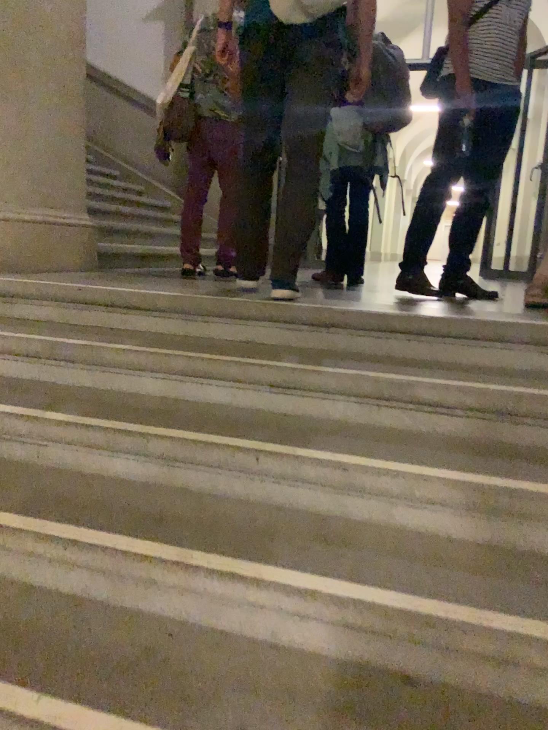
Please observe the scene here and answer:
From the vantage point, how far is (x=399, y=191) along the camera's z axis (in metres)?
2.87

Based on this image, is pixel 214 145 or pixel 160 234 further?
pixel 160 234

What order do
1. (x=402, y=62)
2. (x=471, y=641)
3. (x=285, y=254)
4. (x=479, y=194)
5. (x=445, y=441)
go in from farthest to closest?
(x=402, y=62), (x=479, y=194), (x=285, y=254), (x=445, y=441), (x=471, y=641)

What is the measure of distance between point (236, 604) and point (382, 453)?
52 cm

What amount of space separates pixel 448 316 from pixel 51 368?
4.47 ft

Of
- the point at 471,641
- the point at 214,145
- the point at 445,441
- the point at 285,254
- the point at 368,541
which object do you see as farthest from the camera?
the point at 214,145

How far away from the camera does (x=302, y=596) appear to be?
1.22m

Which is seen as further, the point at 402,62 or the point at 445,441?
the point at 402,62

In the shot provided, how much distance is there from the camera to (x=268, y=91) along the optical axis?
2330 mm

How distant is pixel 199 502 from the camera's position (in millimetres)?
1548

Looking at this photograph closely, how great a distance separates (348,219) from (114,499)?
2.52m

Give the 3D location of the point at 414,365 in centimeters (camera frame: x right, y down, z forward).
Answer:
(44, 2, 187)

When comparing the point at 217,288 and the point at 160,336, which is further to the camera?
the point at 217,288

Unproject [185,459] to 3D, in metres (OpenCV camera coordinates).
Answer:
(-0.24, 0.28, 1.63)

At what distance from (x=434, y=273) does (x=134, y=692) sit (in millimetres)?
2365

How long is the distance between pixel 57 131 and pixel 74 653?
2628mm

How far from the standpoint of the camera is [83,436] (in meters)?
1.72

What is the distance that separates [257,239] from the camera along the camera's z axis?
2500 mm

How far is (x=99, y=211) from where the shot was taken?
4.68 m

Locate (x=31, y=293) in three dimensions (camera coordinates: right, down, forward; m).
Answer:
(-0.99, -0.26, 2.46)

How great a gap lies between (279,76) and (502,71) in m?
1.08

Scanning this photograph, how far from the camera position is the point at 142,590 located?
1.35 meters

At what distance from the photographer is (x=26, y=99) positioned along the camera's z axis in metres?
2.79
